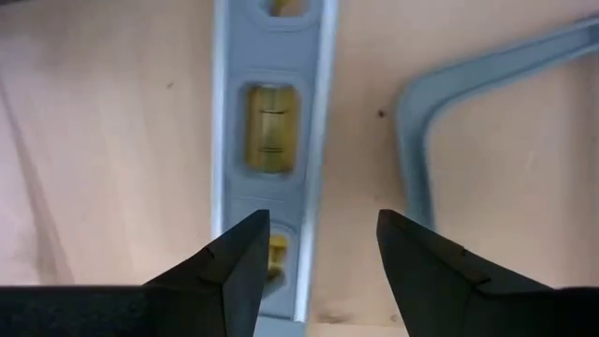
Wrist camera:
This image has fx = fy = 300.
### What is the depth value of point column 263, row 57?
Its depth is about 10.3cm.

### Which is nearest the camera out of point column 463, row 127 and point column 25, row 235?
Point column 463, row 127 is closer to the camera.

### distance camera the silver level at column 267, row 140
About 11.2cm.

